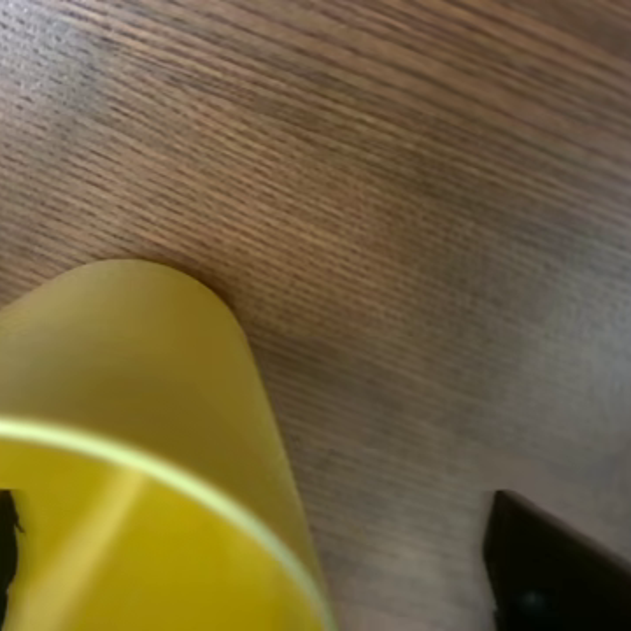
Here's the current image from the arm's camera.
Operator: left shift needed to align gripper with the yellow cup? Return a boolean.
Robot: True
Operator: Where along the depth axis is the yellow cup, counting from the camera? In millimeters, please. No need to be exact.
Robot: 56
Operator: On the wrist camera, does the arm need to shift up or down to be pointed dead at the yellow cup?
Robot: up
